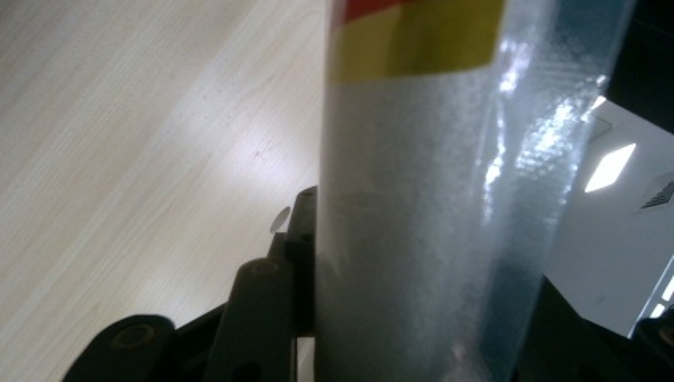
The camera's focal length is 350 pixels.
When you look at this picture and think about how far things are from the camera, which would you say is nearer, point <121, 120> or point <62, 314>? point <121, 120>
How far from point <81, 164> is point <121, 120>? 0.032 m
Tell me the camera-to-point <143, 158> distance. 0.222 m
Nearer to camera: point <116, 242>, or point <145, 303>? point <116, 242>
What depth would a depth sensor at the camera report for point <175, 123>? 0.230 m
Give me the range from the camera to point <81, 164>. 0.186 m
